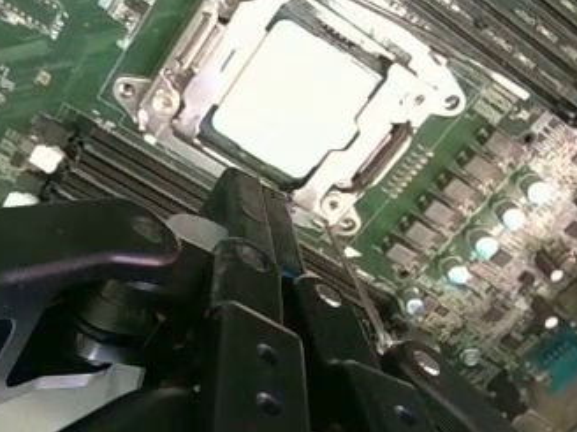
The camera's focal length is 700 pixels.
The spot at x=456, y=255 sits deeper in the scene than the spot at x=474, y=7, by 4.4 centimetres.
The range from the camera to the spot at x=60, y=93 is 23.2 centimetres.
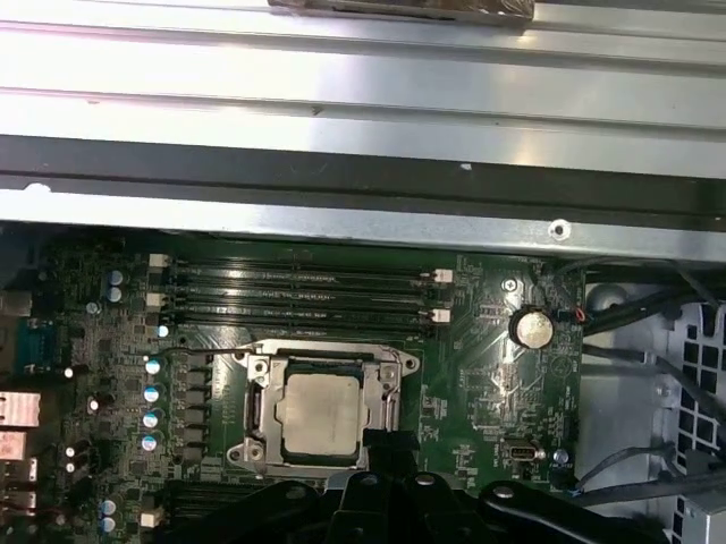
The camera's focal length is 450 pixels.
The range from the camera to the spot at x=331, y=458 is 24.5 centimetres.
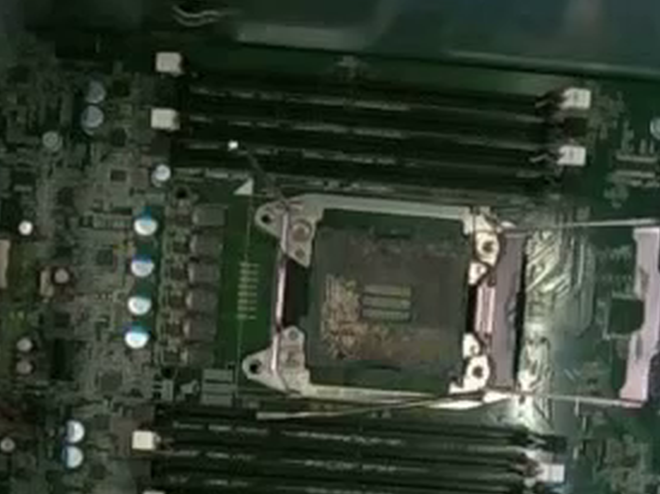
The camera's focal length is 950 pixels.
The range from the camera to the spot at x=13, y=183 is 34.7 centimetres.
